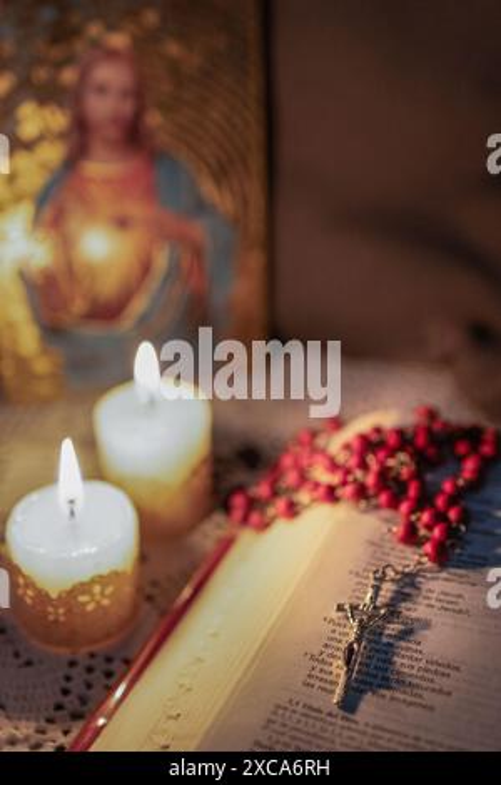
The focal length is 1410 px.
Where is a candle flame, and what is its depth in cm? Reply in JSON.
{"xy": [69, 480], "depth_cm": 49.1}
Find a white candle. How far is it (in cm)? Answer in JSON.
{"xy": [157, 446], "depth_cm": 53.3}
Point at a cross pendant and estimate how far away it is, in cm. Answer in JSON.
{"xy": [359, 632], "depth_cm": 46.9}
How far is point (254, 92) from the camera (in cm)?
58.8
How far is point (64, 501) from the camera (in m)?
0.492
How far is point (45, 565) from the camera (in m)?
0.480
